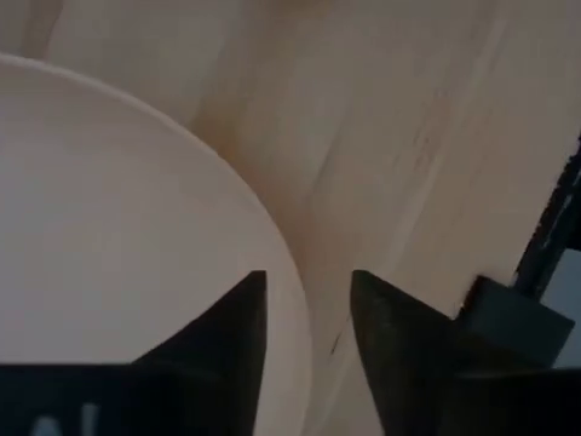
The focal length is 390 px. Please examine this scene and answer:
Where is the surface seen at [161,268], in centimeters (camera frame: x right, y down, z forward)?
(-4.5, 1.8, 13.5)

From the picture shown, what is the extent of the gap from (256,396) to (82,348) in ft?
0.260

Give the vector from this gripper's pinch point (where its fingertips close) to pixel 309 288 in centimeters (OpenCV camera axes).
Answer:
(0.1, 0.8, 4.7)

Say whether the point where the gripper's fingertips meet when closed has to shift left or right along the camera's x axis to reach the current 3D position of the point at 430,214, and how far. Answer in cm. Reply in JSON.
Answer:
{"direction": "right", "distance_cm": 5.2}

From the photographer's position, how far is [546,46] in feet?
0.554

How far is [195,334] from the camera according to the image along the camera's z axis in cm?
6.8

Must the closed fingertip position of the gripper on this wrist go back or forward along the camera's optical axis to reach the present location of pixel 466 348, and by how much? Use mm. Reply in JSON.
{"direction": "back", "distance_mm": 46}

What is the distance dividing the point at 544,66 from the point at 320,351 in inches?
6.10

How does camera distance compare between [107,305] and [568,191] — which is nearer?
[107,305]

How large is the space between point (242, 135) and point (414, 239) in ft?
0.278

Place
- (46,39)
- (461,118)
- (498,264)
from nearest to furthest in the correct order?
(46,39), (461,118), (498,264)

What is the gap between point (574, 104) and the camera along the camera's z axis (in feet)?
0.591

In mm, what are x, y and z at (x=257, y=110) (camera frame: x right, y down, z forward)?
(-12, -37, 136)

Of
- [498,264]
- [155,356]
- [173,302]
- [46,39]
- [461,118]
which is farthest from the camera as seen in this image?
[498,264]

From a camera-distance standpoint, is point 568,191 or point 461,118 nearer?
point 461,118

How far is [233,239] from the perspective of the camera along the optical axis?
14.1 centimetres

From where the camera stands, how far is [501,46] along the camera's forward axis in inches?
6.37

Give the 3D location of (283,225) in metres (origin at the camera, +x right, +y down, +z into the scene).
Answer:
(-0.003, 0.003, 0.148)

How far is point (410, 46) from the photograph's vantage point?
5.87 inches

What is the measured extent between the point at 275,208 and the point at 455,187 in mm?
80

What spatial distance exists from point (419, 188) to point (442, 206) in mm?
15

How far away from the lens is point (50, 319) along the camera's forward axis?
5.00 inches

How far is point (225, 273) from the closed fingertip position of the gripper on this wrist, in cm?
4.4

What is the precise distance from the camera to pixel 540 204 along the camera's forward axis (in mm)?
186

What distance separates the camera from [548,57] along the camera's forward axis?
6.71 inches

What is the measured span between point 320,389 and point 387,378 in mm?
97

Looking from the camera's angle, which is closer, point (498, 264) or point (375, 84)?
point (375, 84)
